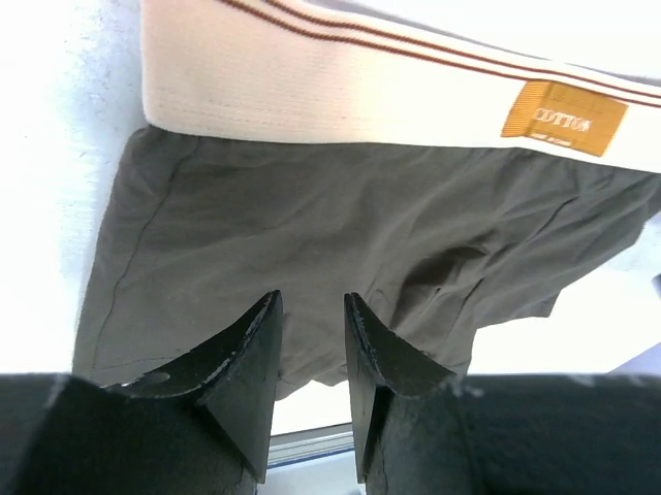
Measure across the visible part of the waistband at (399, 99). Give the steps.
Real size ≈ 4.4 cm
Edge pixels: (396, 144), (406, 24)
Size in pixels = sqrt((406 - 396)^2 + (144 - 24)^2) = 120 px
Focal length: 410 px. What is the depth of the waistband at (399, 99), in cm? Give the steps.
Depth = focal length * real size / size in pixels = 410 * 4.4 / 120 = 15.0 cm
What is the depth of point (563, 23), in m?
0.145
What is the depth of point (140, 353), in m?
0.198
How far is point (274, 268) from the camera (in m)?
0.192
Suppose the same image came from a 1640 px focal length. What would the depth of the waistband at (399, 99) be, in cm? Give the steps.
Depth = focal length * real size / size in pixels = 1640 * 4.4 / 120 = 60.1 cm
